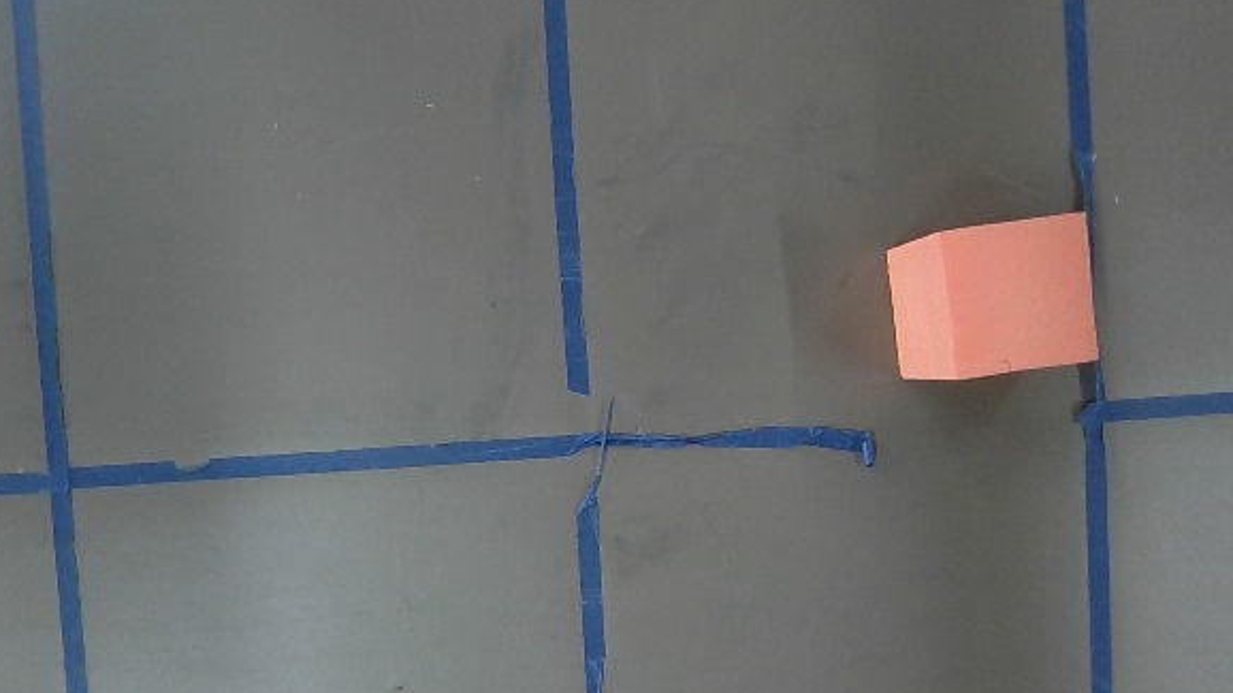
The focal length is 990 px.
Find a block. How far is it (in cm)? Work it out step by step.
Position in the image: (988, 297)
Endpoints: (983, 227), (1003, 372)
Apparent span = √((1003 − 983)² + (372 − 227)²) = 146 px
True span ≈ 5.9 cm
Depth = focal length × true span ÷ apparent span = 990 × 5.9 ÷ 146 = 40.0 cm
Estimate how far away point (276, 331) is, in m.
0.456
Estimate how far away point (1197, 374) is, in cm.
45.6
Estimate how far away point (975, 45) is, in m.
0.448
